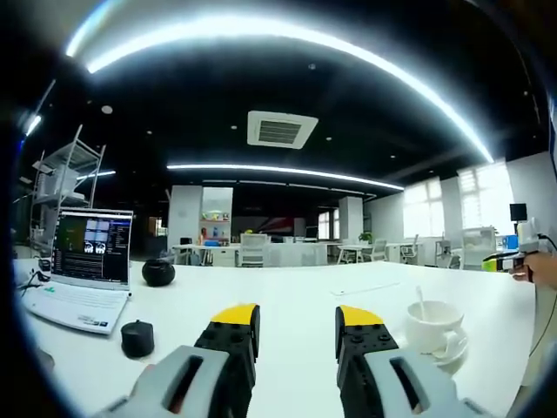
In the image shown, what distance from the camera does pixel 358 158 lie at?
3471 millimetres

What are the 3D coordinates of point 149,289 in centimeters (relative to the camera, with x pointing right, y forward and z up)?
(-47.0, 43.8, -22.6)

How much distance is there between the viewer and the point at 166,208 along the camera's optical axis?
179.99 inches

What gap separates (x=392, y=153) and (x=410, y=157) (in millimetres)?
449

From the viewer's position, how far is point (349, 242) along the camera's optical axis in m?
5.177

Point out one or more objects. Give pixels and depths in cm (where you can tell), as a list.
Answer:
- cup (432, 319)
- laptop (83, 279)
- white table (287, 300): 50.8 cm
- saucer (454, 348)
- spoon (419, 302): 23.1 cm

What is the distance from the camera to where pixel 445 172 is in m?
3.343

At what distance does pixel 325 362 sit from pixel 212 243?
378.2 centimetres

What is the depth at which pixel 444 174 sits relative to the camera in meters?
3.454

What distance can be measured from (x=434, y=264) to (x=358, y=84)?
4386 mm

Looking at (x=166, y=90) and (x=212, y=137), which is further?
(x=212, y=137)

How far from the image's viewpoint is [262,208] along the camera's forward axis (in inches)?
207.08

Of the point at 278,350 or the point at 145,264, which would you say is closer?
the point at 278,350

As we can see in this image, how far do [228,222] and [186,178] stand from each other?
2.057 metres

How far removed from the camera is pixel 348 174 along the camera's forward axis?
434.3cm

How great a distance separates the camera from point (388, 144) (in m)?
2.754

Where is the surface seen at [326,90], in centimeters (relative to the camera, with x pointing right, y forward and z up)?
(41.6, 174.6, 154.9)

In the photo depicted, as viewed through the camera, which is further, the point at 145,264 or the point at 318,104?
the point at 318,104
